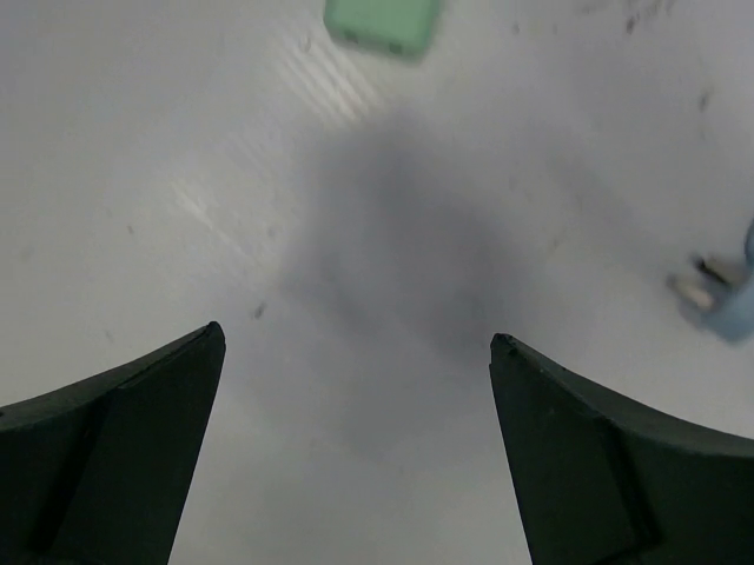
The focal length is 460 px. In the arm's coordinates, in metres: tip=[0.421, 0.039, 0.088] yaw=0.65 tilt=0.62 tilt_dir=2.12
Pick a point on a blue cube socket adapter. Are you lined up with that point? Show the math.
Blue cube socket adapter: pixel (719, 297)
Spot straight below the gripper: (353, 280)
Offset right in the image ≈ 0.170 m
Offset up in the image ≈ -0.003 m
Image right, in the arm's axes = (cos(yaw), sin(yaw)) = (cos(0.65), sin(0.65)) = (0.796, 0.605)
Image up, in the arm's axes = (-sin(yaw), cos(yaw)) = (-0.605, 0.796)
Move = offset right × image right + offset up × image up = 0.170 × (0.796, 0.605) + (-0.003) × (-0.605, 0.796) = (0.137, 0.100) m
Target = tip + move = (0.421, 0.039) + (0.137, 0.100) = (0.558, 0.139) m
Length of the move = √(0.137² + 0.100²) = 0.170 m
Lined up (within 0.02 m)? 0.170 ≥ 0.02, so no
